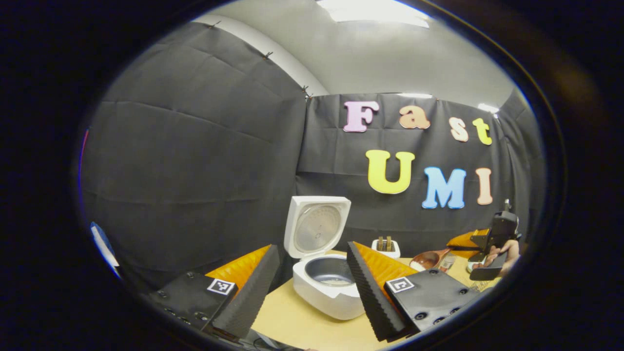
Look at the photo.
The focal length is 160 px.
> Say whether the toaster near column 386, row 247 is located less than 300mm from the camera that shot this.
No
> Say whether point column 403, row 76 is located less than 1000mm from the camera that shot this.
No
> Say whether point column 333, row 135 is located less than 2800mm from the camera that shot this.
Yes
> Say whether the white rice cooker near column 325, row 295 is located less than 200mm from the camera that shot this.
No
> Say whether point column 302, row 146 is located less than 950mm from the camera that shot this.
No
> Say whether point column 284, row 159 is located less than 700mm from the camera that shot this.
No
